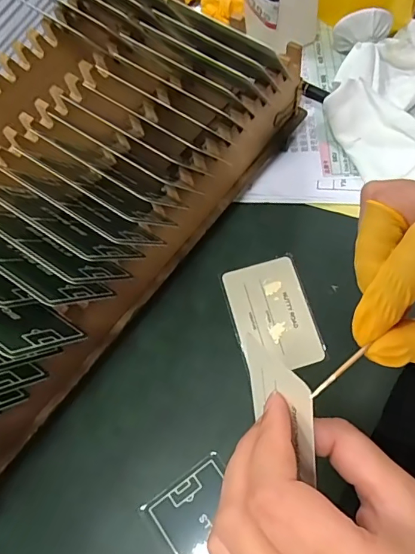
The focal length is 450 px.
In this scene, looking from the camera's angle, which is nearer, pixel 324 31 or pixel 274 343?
pixel 274 343

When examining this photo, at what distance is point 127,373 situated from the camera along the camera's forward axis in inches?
12.58

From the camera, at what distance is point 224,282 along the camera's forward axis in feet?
1.119

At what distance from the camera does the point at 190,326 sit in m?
0.329

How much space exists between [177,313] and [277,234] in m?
0.101

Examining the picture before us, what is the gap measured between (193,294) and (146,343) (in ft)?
0.160

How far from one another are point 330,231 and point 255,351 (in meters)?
0.115

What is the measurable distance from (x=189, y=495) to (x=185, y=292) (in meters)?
0.138

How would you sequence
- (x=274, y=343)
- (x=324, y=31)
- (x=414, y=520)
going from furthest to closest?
1. (x=324, y=31)
2. (x=274, y=343)
3. (x=414, y=520)

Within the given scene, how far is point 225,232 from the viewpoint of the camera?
360 mm

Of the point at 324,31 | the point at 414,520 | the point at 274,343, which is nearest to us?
the point at 414,520

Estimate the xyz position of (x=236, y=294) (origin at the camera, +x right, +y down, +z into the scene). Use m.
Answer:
(0.023, 0.014, 0.335)

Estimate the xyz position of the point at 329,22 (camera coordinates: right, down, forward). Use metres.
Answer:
(0.121, -0.246, 0.440)

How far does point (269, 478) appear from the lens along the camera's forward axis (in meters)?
0.150

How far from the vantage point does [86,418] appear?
0.310m

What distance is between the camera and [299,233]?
35.6 cm

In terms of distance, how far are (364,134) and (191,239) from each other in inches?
6.67

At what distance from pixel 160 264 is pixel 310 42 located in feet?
0.882

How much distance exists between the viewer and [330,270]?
335mm

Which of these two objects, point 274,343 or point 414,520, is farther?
point 274,343

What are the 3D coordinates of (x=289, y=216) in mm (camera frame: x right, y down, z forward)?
(68, -48, 361)

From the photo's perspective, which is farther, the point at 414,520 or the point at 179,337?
the point at 179,337

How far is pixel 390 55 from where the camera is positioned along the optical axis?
388mm
